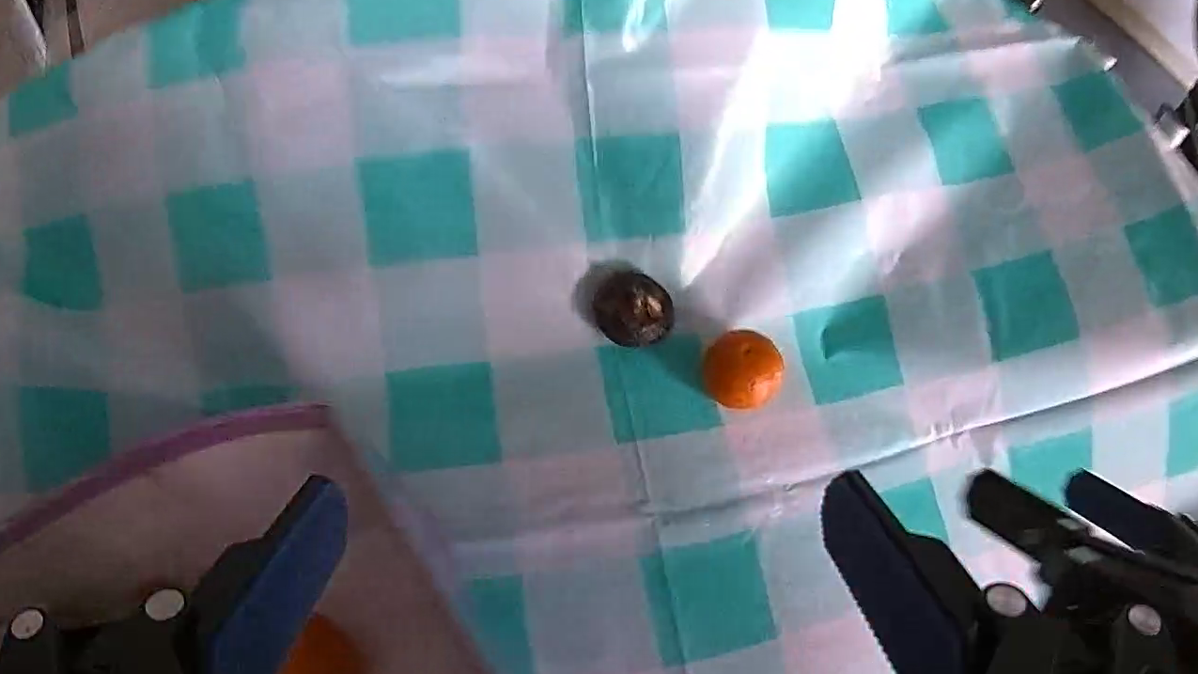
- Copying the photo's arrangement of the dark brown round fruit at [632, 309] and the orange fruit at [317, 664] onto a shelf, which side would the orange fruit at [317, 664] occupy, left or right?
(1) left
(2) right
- 1
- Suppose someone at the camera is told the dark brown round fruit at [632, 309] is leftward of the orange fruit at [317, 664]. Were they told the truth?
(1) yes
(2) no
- 2
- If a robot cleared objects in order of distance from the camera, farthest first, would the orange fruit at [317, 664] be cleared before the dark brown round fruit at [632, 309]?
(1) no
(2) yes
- 1
